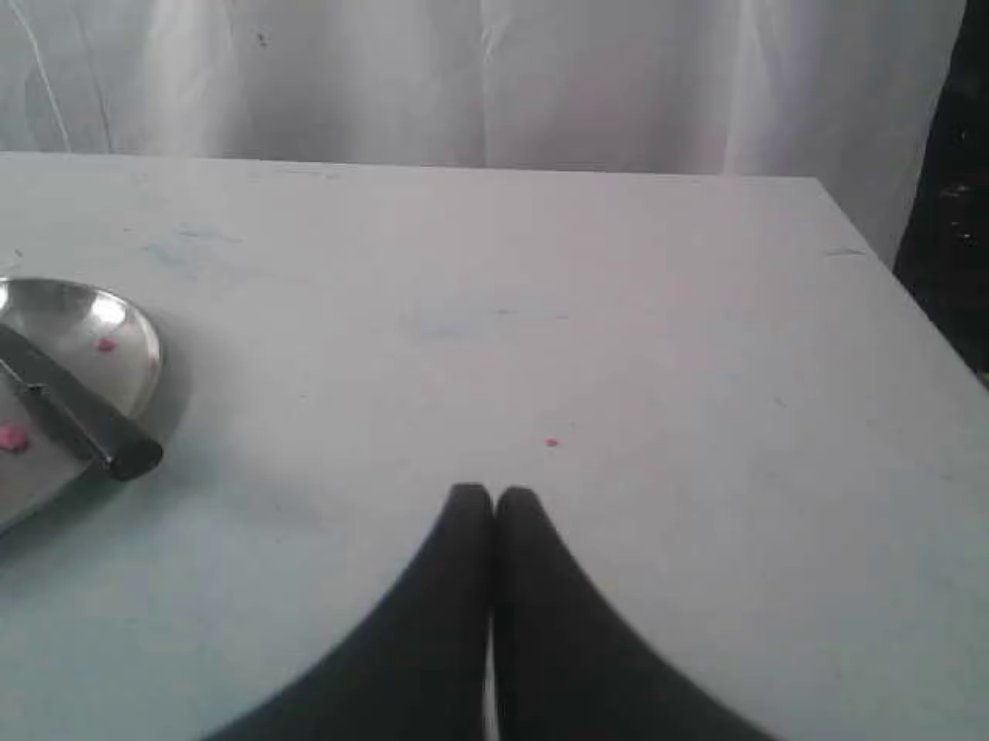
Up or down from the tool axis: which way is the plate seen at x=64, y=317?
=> down
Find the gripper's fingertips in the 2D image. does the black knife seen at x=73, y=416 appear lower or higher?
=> higher
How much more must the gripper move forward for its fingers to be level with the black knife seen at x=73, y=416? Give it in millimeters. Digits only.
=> 238
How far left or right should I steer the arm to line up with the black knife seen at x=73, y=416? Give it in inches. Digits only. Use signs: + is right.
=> -8.0
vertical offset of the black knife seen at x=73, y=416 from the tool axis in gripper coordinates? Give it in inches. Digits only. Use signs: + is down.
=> 3.7
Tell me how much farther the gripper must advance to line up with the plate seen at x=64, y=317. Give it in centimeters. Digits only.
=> 34.5
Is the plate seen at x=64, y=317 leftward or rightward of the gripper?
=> left
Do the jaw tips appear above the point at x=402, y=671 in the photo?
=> yes
